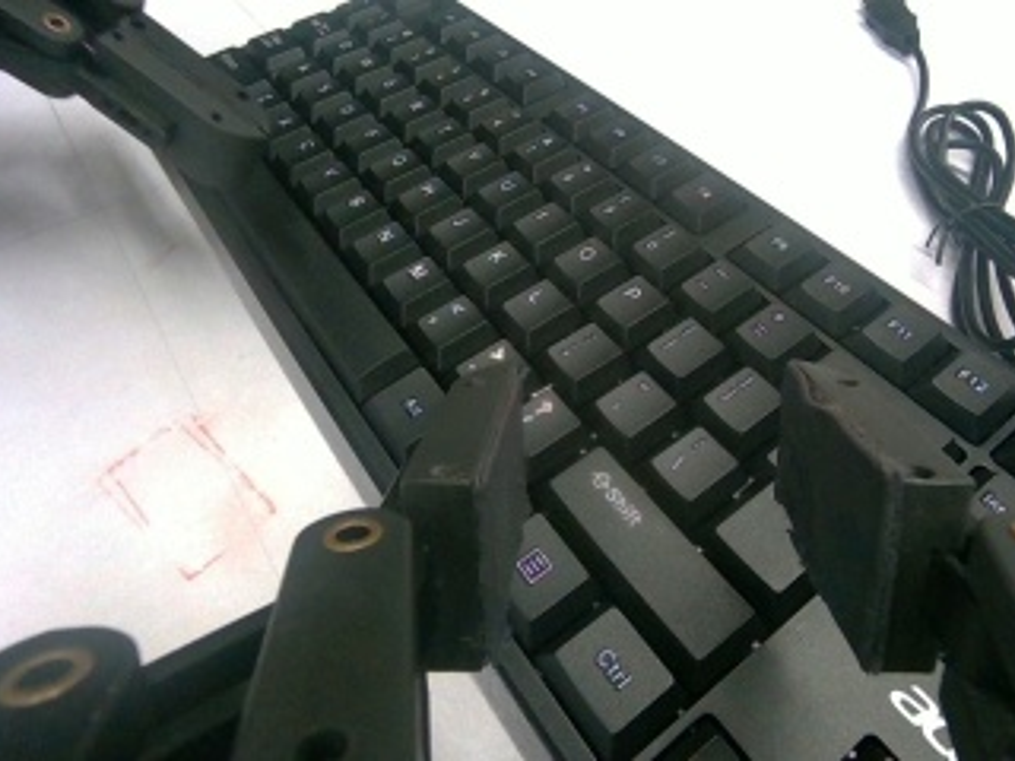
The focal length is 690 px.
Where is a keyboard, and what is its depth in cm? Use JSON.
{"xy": [474, 223], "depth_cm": 19.0}
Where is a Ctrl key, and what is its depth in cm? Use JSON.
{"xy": [610, 676], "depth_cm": 11.8}
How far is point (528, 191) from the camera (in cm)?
19.6
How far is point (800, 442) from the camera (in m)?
0.092
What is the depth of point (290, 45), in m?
0.263
